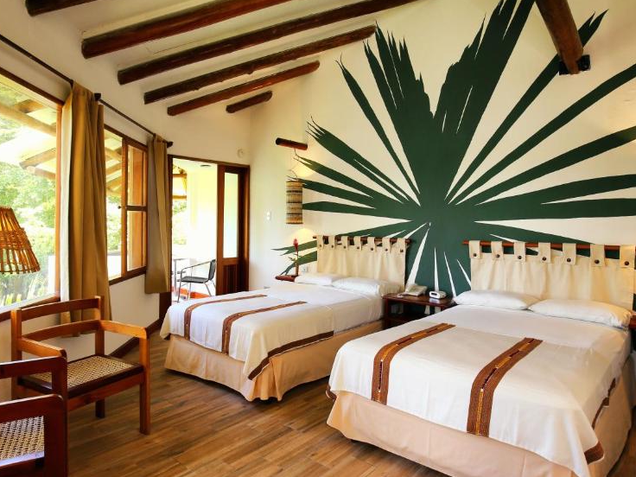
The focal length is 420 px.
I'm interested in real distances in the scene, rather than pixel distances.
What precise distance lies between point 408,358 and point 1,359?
232 centimetres

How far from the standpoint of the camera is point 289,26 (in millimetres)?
3752

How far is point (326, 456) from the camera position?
2.40 m

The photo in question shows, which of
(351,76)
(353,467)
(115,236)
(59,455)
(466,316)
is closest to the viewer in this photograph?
(59,455)

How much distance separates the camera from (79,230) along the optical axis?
9.91ft

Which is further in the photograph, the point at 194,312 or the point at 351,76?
the point at 351,76

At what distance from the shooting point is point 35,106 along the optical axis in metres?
2.84

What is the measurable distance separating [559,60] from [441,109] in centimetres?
109

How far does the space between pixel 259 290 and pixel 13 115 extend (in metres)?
2.53

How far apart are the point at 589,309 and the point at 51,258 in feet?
12.9

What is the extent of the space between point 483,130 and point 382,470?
3067 mm

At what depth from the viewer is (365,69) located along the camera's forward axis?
188 inches

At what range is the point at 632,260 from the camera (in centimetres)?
321

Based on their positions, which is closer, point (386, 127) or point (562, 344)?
point (562, 344)

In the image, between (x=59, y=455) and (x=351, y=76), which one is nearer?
(x=59, y=455)

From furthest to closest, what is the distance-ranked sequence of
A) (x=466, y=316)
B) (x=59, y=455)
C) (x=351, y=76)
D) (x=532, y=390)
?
(x=351, y=76)
(x=466, y=316)
(x=532, y=390)
(x=59, y=455)

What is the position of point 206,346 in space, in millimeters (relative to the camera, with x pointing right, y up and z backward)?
(-879, -845, -3323)

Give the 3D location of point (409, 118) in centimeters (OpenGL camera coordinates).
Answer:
(98, 129, -443)

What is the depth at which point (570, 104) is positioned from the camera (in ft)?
11.4

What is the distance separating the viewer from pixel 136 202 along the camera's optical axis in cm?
452

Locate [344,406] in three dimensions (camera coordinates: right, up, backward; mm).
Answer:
(158, -1000, -2546)

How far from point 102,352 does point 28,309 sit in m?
0.60

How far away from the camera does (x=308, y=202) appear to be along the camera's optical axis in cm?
544
